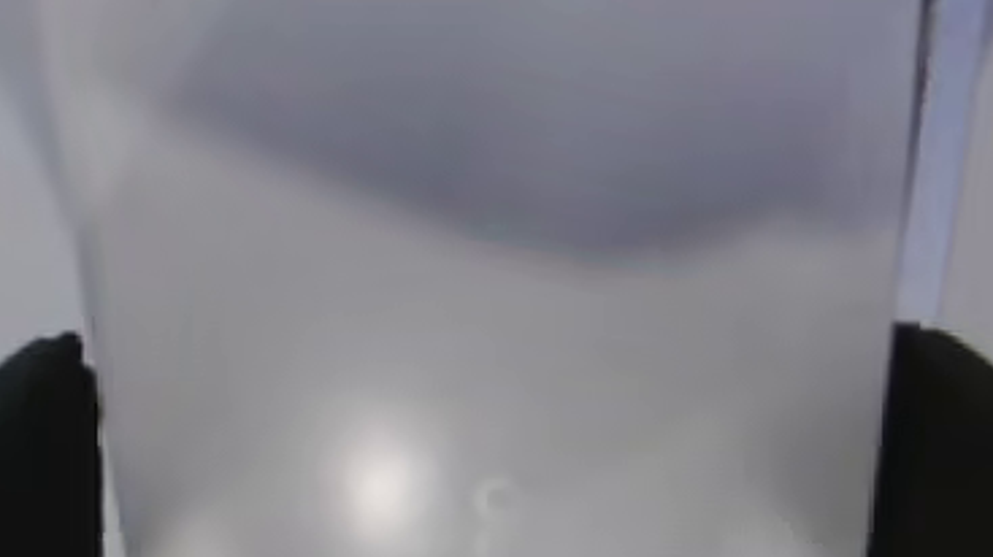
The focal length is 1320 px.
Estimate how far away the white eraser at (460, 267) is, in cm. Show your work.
Physical size ~ 6.2 cm
Edge pixels: (85, 267), (894, 267)
Size in the image = 894 - 85 = 809 px
Depth = focal length * physical size / size in the image = 1320 * 6.2 / 809 = 10.1 cm
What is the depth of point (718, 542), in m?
0.113
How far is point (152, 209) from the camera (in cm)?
10.0
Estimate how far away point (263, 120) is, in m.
0.097
